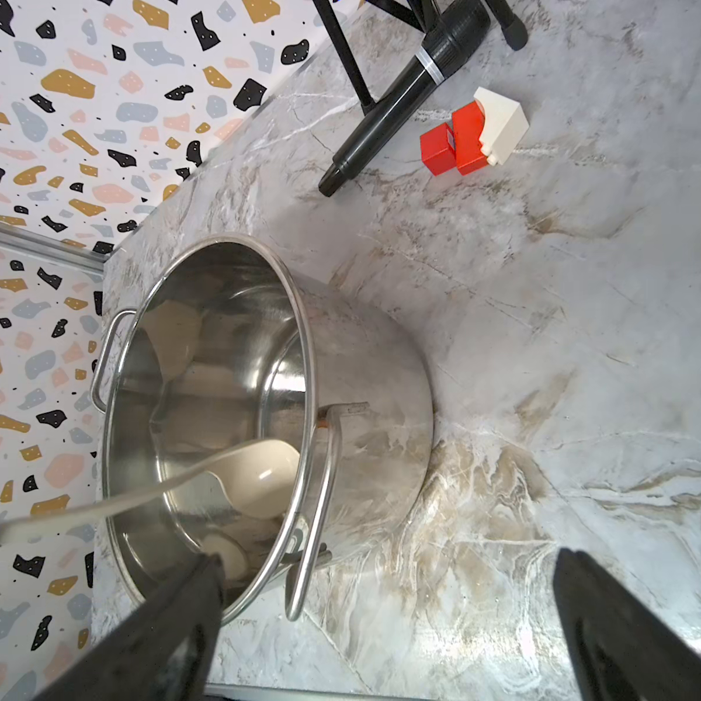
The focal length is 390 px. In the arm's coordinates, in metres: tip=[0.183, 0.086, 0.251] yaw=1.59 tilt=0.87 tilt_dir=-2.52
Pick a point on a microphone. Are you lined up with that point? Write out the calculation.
Microphone: pixel (453, 40)
Going straight down, the gripper lands at: (576, 485)
Gap right in the picture ≈ -0.068 m
Gap up in the picture ≈ 0.377 m
Picture right, in the arm's axes = (cos(yaw), sin(yaw)) = (cos(1.59), sin(1.59)) = (-0.019, 1.000)
Picture up, in the arm's axes = (-sin(yaw), cos(yaw)) = (-1.000, -0.019)
Move = gap right * picture right + gap up * picture up = -0.068 * (-0.019, 1.000) + 0.377 * (-1.000, -0.019) = (-0.376, -0.075) m
New position = tip + move = (0.183, 0.086) + (-0.376, -0.075) = (-0.193, 0.011) m
Distance to move = sqrt((-0.376)^2 + (-0.075)^2) = 0.383 m
Lined up (within 0.02 m)? 0.383 >= 0.02, so no
